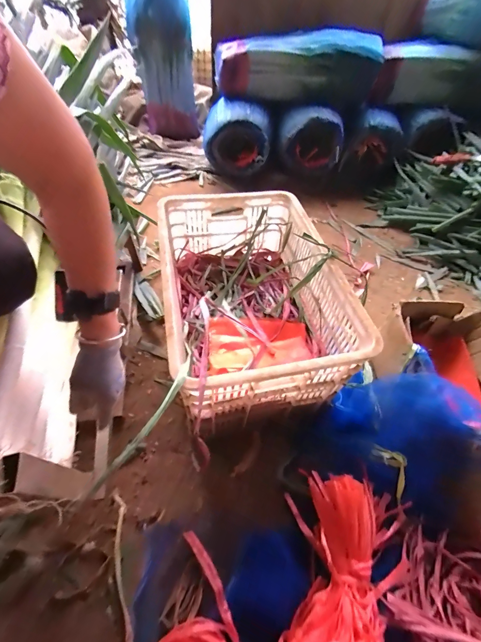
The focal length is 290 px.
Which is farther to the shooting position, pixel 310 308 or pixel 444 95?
pixel 444 95

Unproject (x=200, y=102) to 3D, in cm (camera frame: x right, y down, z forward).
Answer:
(-22.3, -122.8, 160.8)

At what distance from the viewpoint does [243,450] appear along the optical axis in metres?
0.630

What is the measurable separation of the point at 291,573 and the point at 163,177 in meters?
1.421

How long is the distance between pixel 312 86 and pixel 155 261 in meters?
0.920

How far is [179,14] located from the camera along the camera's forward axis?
1290 mm

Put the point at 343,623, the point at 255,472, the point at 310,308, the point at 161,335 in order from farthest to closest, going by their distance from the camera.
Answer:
the point at 161,335, the point at 310,308, the point at 255,472, the point at 343,623

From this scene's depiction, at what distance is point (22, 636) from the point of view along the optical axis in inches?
17.52

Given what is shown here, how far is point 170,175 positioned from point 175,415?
1.099m

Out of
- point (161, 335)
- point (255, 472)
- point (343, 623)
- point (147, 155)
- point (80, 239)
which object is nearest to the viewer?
point (80, 239)

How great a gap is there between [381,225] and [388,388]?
2.824ft

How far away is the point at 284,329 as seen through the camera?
2.299 feet

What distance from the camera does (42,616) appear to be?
1.508ft

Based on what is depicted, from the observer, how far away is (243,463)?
621 millimetres

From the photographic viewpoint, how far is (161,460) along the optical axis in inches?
24.65

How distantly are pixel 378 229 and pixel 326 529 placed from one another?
1.080 metres

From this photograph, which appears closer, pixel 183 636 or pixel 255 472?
pixel 183 636

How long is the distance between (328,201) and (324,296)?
0.792 m

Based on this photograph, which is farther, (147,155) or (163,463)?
(147,155)

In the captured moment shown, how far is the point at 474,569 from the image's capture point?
0.518m

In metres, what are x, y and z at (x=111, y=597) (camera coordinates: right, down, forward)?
(-0.225, 0.480, 0.497)

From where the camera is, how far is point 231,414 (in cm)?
57.6

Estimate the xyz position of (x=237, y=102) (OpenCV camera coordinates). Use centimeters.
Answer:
(-1.3, -88.9, 116.4)
